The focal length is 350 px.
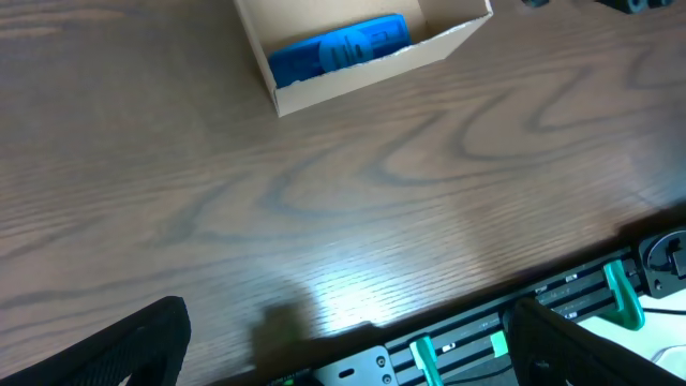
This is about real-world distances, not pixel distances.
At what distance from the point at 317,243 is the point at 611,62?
0.403 m

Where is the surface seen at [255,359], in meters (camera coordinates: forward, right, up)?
(0.351, -0.091, -0.168)

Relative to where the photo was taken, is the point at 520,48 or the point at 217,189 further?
the point at 520,48

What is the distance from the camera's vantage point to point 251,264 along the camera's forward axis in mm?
351

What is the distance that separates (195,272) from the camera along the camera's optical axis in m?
0.344

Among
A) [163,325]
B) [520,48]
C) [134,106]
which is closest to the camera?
[163,325]

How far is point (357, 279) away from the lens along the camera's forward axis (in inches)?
14.38

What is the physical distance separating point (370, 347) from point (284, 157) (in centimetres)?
20.8

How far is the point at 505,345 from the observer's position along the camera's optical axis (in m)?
0.367

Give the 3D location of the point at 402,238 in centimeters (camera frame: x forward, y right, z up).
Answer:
(37.2, 6.1, -4.8)

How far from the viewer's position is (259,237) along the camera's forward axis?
13.86 inches

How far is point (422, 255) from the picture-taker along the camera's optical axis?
14.77 inches

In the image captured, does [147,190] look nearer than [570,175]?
Yes

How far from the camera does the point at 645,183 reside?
413mm

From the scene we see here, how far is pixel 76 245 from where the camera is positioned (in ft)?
1.080

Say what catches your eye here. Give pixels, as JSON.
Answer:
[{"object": "box", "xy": [375, 75]}]

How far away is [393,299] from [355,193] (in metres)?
0.120

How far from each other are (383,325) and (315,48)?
0.290m
